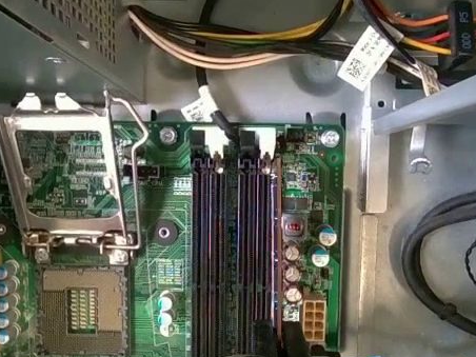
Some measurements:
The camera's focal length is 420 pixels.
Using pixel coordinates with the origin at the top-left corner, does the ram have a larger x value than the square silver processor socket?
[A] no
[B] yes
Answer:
[B] yes
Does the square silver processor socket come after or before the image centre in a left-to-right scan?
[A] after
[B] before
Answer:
[B] before
